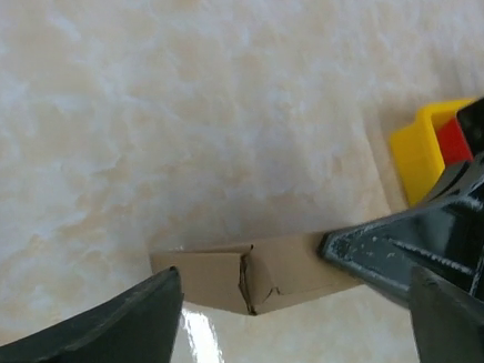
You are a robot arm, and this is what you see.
sideways move needed to align with the brown box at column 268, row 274 in centimeters? 1.2 cm to the left
how much further forward from fingertips to the brown box
Use centimeters. 3.3 cm
